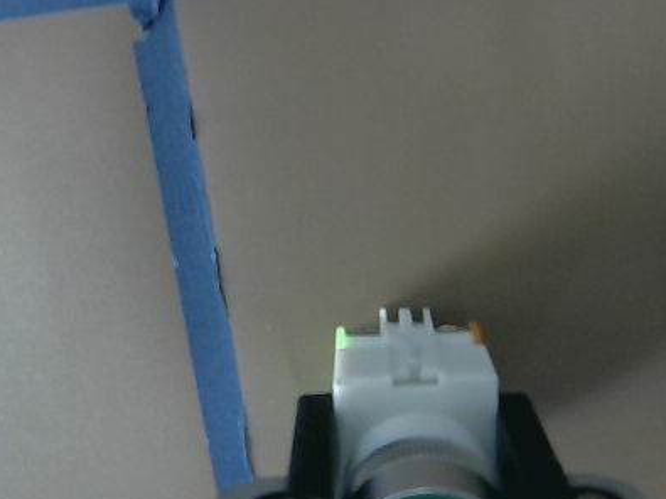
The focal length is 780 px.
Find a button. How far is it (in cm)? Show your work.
Location: (413, 385)
Edges: (334, 435), (498, 435)
Size in pixels = 498 - 334 = 164 px
Real size ≈ 2.9 cm
Distance from the camera = focal length × real size / size in pixels = 780 × 2.9 / 164 = 13.8 cm
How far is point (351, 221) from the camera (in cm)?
17.1
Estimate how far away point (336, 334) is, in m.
0.174
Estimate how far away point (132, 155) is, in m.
0.170
